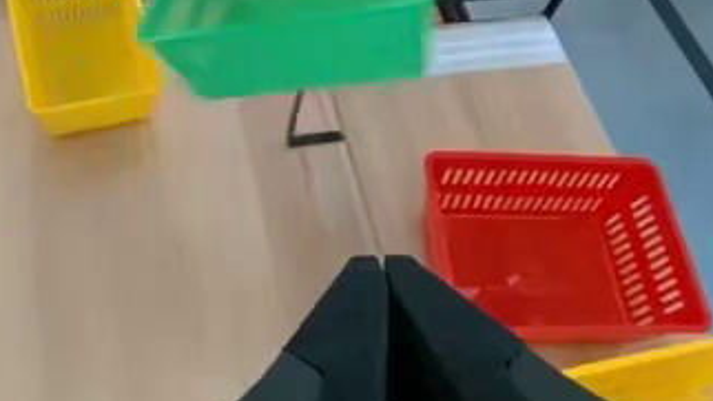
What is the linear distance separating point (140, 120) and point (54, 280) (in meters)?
0.168

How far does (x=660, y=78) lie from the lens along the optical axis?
1.912 metres

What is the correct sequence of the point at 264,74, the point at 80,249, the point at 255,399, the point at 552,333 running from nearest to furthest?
the point at 255,399 → the point at 264,74 → the point at 552,333 → the point at 80,249

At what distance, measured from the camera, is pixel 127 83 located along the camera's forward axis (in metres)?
0.651

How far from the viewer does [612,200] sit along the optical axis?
19.67 inches

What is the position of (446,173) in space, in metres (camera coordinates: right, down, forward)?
(0.056, -0.017, 0.461)

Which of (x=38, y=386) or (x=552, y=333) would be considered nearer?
(x=552, y=333)

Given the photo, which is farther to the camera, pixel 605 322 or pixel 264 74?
pixel 605 322

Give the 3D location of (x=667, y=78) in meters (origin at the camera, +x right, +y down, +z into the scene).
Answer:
(0.804, -0.319, 1.917)

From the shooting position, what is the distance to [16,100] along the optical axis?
2.031 feet

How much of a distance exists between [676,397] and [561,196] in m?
0.140

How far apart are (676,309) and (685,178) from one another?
1.425 m

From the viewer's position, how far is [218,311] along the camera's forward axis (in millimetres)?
567

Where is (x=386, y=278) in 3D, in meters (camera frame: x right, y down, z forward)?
(0.004, 0.010, 0.096)

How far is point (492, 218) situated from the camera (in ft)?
1.635

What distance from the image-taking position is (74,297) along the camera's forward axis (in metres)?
0.545

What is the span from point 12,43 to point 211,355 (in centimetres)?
36.0

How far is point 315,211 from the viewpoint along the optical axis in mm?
632

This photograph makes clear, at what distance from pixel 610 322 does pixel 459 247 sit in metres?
0.104

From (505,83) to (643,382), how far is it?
238mm

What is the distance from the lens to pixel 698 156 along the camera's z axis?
5.880ft

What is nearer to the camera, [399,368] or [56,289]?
[399,368]

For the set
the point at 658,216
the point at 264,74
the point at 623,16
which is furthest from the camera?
the point at 623,16
